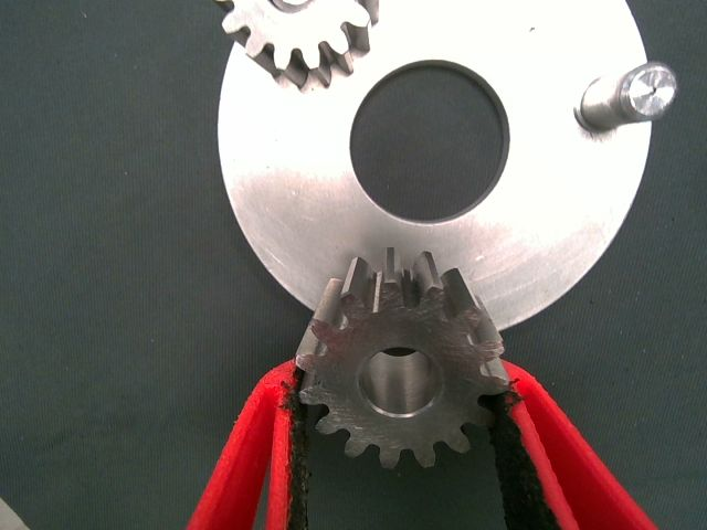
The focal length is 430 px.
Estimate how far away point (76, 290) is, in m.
0.162
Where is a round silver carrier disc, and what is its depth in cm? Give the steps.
Pixel: (526, 243)
Endpoints: (222, 164), (644, 164)
Size in pixels = 644 − 222 = 422 px
Actual size ≈ 13.7 cm
Depth = focal length × actual size / size in pixels = 430 × 13.7 / 422 = 14.0 cm
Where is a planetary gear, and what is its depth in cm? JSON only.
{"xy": [396, 342], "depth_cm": 7.9}
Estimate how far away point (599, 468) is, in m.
0.065
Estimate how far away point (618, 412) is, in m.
0.161
